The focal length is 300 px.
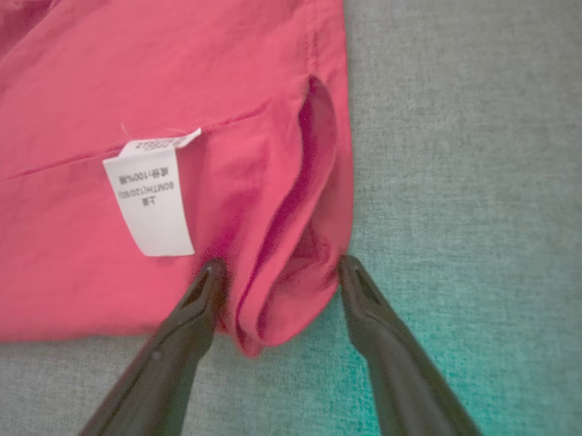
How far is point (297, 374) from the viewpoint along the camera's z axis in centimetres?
9.8

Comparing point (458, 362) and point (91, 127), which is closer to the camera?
point (458, 362)

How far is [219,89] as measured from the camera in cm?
14.4

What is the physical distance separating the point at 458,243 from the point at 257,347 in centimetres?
7.6

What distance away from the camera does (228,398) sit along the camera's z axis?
9.8 cm

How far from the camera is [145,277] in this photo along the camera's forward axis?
0.374 feet

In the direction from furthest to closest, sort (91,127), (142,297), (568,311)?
1. (91,127)
2. (142,297)
3. (568,311)

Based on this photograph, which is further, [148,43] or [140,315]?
[148,43]

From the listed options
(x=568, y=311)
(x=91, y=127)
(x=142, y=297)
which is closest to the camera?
(x=568, y=311)

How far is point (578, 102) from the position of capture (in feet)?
0.376

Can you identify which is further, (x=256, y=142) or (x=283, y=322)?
(x=256, y=142)

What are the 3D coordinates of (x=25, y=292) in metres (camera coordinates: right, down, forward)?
(-0.119, 0.033, 0.123)

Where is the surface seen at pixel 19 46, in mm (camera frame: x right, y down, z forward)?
(-193, -123, 204)

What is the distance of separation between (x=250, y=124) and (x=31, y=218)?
11.5 cm

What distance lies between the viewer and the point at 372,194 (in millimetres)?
114

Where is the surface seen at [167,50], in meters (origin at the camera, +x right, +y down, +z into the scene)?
(-0.068, -0.092, 0.165)

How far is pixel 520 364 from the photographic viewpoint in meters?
0.088

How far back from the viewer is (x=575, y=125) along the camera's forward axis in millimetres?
111

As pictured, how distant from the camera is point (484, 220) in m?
0.104

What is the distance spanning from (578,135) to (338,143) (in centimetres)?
8.5

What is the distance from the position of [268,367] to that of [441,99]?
0.402 ft

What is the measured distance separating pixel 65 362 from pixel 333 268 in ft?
0.386

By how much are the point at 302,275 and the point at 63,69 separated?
0.650 ft
